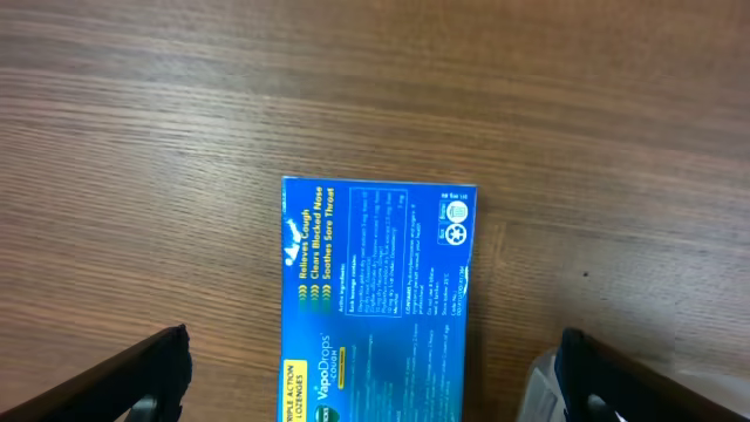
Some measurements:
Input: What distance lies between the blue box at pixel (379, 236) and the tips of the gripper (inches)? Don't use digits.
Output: Three inches
